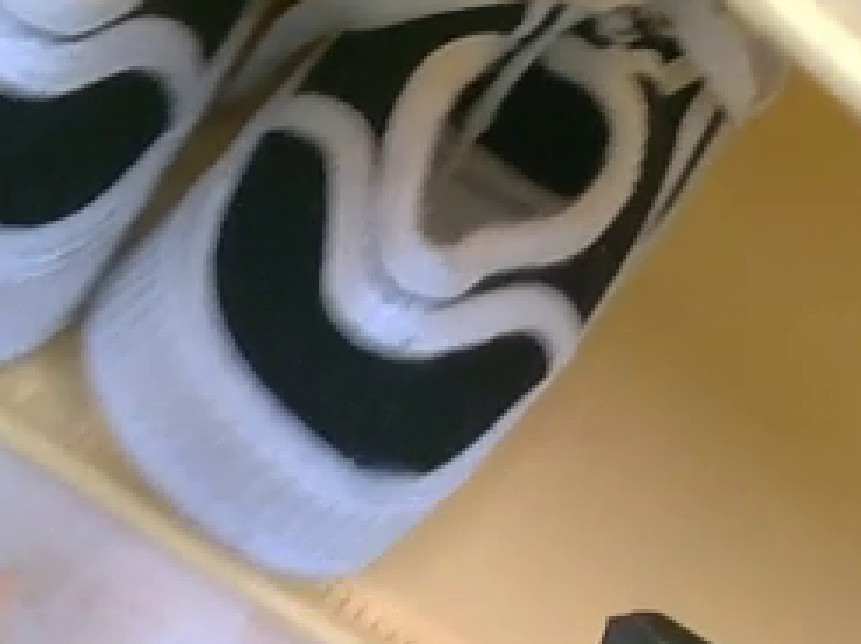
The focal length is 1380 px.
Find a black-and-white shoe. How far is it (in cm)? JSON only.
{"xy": [393, 260], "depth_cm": 20.2}
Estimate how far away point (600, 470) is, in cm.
30.6
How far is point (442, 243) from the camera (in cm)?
20.6
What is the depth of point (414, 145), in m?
0.21
